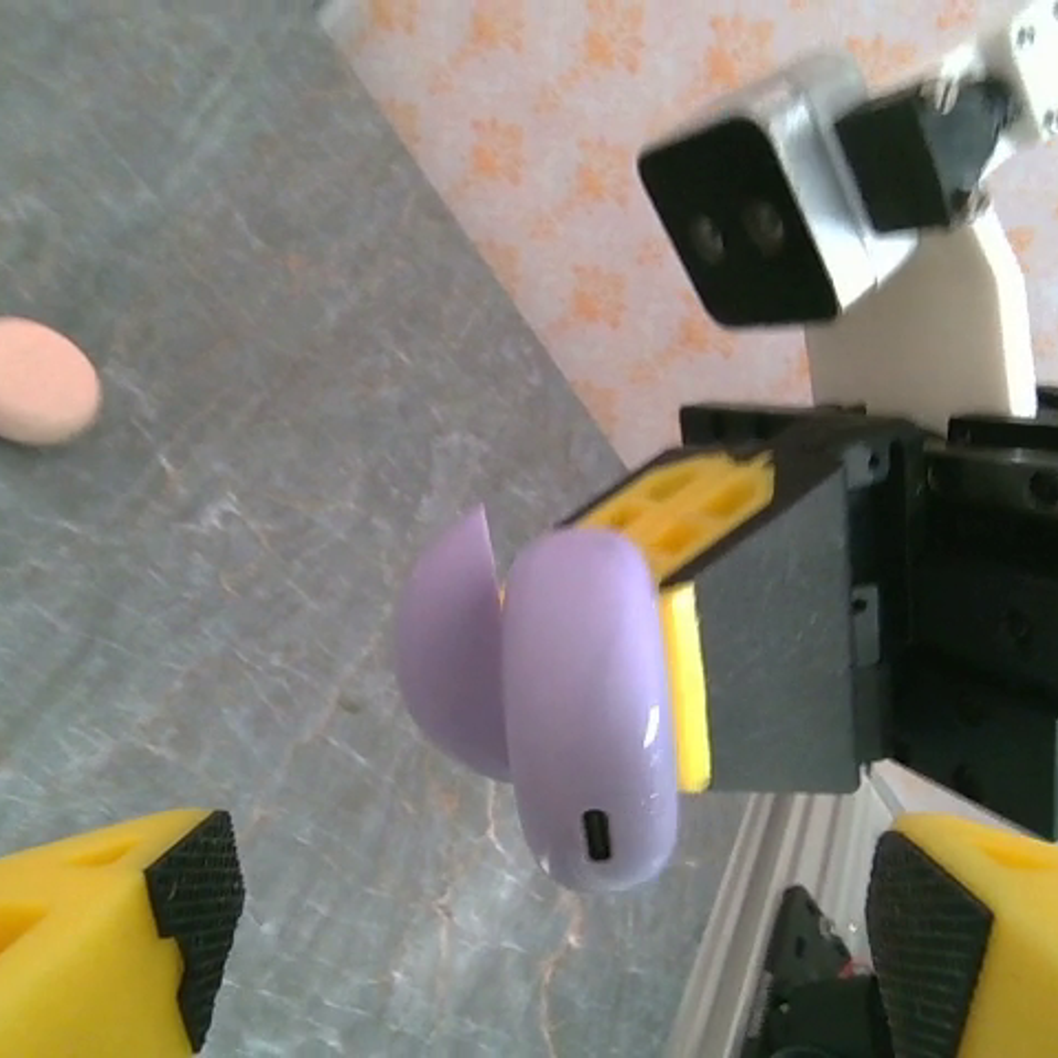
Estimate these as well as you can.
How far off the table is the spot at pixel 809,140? About 11.1 inches.
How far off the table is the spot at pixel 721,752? About 9.0 inches.
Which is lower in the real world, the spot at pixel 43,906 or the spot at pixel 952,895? The spot at pixel 43,906.
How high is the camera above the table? About 11.7 inches.
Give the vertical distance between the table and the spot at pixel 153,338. About 0.0 inches.
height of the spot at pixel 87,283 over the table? About 0.0 inches.
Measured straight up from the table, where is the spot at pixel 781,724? About 9.2 inches.
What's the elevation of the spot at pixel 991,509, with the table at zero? About 10.8 inches.
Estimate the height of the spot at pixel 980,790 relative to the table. About 9.8 inches.
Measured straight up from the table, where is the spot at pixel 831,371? About 10.1 inches.
